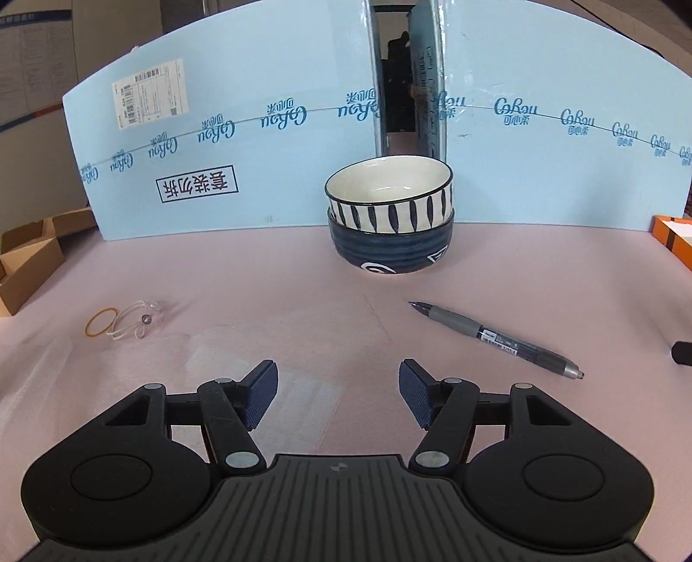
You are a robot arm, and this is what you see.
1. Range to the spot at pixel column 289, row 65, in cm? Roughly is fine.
28cm
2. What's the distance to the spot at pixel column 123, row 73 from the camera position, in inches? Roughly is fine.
11in
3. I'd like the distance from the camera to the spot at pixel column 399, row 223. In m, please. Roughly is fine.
0.24m
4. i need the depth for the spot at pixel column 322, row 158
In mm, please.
338mm
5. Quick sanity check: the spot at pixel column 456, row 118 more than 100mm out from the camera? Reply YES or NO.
YES
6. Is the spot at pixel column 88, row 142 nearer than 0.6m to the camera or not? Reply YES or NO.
YES
